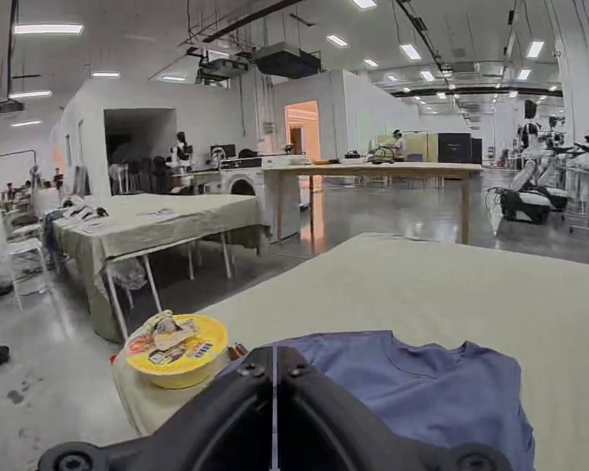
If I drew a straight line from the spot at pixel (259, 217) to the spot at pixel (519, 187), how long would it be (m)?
3.37 m.
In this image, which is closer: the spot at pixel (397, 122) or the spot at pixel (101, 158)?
The spot at pixel (101, 158).
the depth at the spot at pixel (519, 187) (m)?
2.98 m.
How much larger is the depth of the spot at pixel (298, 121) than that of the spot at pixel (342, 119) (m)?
1.10 m.
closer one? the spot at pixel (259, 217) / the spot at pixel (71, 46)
The spot at pixel (259, 217).
